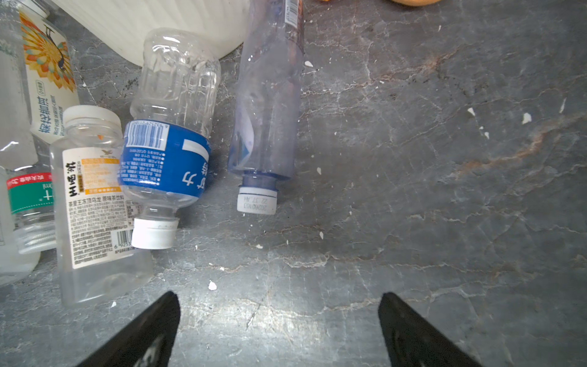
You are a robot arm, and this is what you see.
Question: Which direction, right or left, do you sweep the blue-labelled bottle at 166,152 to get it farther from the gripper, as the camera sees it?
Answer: left

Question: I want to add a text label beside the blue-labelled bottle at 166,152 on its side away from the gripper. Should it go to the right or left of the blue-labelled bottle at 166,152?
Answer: left

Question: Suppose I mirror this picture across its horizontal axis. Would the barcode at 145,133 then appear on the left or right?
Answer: left

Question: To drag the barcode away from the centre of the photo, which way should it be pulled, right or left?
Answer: left

